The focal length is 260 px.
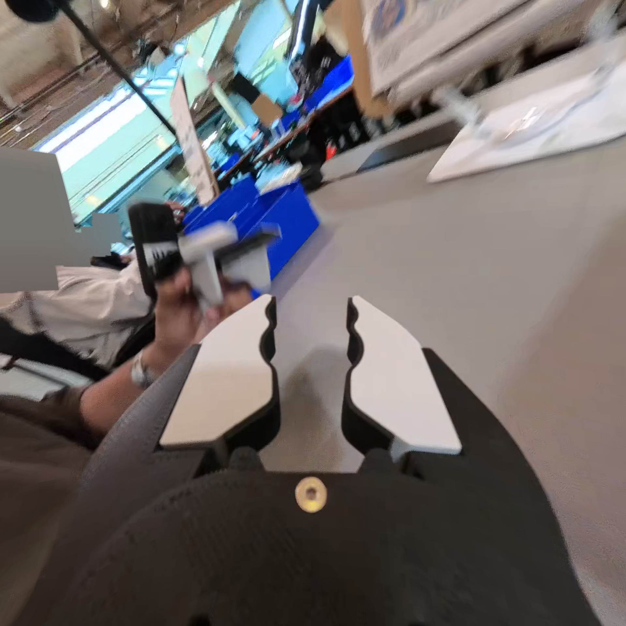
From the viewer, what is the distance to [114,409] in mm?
363

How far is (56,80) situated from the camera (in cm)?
410.6

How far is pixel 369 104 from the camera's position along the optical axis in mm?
377

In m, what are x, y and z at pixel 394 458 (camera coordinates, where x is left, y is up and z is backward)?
(-0.020, -0.036, -0.066)

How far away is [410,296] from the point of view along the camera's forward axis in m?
0.291

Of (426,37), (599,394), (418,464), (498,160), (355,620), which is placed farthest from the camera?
(498,160)

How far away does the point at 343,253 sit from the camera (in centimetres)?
44.2

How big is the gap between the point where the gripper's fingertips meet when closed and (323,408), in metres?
0.157

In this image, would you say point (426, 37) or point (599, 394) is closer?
point (599, 394)

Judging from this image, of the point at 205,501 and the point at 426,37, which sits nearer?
the point at 205,501

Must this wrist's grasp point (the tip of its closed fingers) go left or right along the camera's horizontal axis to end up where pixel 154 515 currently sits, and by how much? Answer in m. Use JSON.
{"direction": "left", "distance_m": 0.028}

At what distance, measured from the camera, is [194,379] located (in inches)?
3.14

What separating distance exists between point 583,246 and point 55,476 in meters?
0.499

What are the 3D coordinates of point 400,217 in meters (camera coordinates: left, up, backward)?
(-0.136, 0.147, -0.407)

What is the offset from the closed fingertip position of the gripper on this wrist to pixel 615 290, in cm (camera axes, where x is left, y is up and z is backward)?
(-21.2, 0.9, -3.8)

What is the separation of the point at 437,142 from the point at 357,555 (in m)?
0.626

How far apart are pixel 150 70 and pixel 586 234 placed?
7007 millimetres

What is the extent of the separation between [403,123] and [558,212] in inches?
90.87

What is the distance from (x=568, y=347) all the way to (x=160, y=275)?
32.8 centimetres

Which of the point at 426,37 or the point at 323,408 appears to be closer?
the point at 323,408

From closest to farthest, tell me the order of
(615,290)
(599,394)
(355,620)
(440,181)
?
(355,620) < (599,394) < (615,290) < (440,181)

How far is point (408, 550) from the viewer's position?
44 millimetres

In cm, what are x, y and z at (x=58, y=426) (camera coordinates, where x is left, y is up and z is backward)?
(33.9, -15.2, -35.0)

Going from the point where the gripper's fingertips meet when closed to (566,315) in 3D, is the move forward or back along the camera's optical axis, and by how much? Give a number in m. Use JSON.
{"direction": "forward", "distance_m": 0.045}

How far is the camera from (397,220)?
407mm

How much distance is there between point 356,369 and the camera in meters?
0.085
